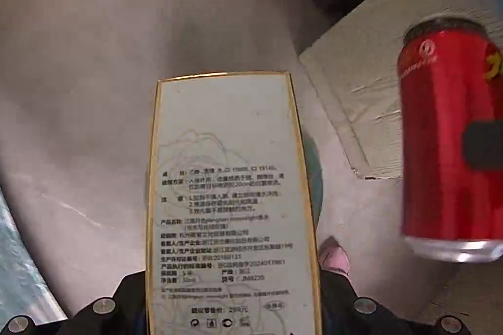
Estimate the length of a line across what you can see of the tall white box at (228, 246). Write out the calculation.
Physical span ≈ 4.9 cm
Endpoints: (146, 250), (316, 242)
Apparent span = √((316 - 146)² + (250 - 242)²) = 170 px
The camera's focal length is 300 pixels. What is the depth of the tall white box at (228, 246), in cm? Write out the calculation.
Depth = focal length × physical span / apparent span = 300 × 4.9 / 170 = 8.6 cm
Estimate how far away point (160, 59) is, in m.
0.62
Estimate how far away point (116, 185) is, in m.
0.60
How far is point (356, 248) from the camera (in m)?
0.75
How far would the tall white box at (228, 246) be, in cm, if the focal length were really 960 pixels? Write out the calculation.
Depth = focal length × physical span / apparent span = 960 × 4.9 / 170 = 27.7 cm
